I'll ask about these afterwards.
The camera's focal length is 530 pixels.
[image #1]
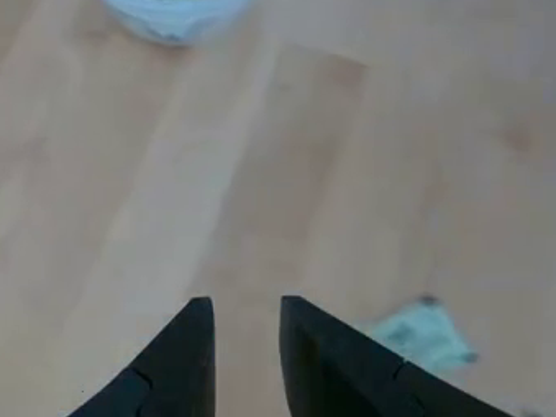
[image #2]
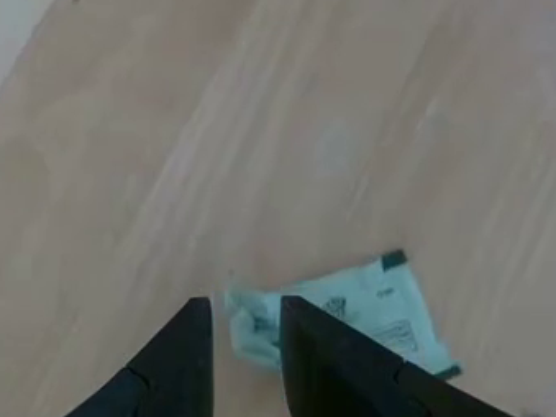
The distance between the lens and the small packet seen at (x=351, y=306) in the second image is 12.8 cm.
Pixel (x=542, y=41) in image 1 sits 31.9 cm from the camera.
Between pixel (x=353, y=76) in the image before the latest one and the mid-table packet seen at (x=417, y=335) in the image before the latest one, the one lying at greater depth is pixel (x=353, y=76) in the image before the latest one.
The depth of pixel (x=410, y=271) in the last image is 13.5 cm.
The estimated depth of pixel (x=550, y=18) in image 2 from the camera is 15.6 cm.
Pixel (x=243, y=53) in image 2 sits 13.7 cm from the camera.
